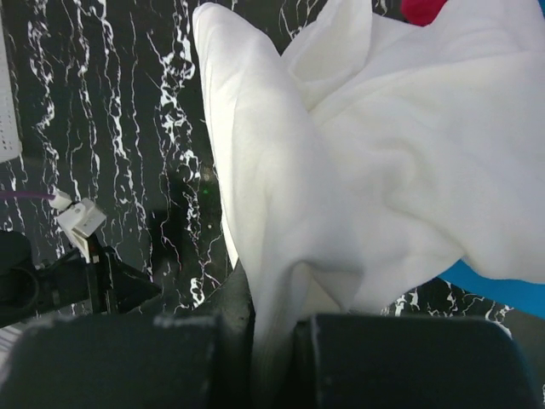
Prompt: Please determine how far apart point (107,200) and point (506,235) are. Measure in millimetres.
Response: 539

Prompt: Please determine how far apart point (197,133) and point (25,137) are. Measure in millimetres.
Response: 375

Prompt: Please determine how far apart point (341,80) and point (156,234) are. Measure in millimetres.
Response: 399

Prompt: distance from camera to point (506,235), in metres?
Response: 0.192

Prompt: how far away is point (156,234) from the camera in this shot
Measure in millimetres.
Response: 516

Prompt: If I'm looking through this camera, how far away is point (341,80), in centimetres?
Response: 21.0

